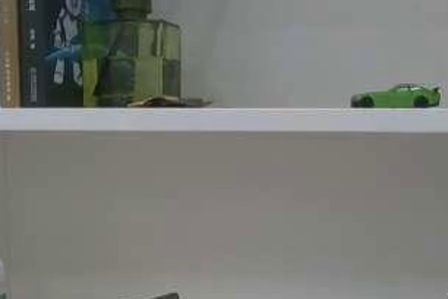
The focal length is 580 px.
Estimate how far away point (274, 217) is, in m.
0.701
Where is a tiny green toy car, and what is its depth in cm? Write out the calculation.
Pixel: (407, 94)
Edges: (353, 96), (441, 96)
Apparent size = 441 - 353 = 88 px
True size ≈ 8.0 cm
Distance from the camera = focal length · true size / apparent size = 580 · 8.0 / 88 = 52.7 cm
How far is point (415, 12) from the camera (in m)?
0.660
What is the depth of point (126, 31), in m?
0.572
